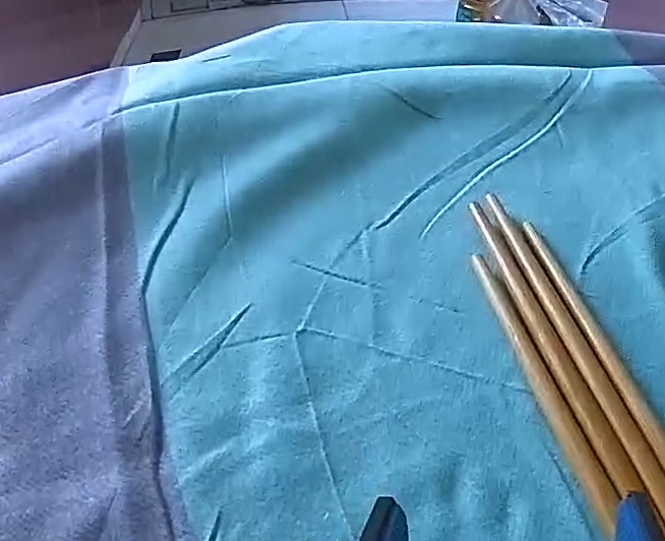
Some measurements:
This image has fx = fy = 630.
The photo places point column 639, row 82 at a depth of 27.9 cm.
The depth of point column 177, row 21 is 215.0 cm.
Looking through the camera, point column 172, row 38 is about 204.4 cm away.
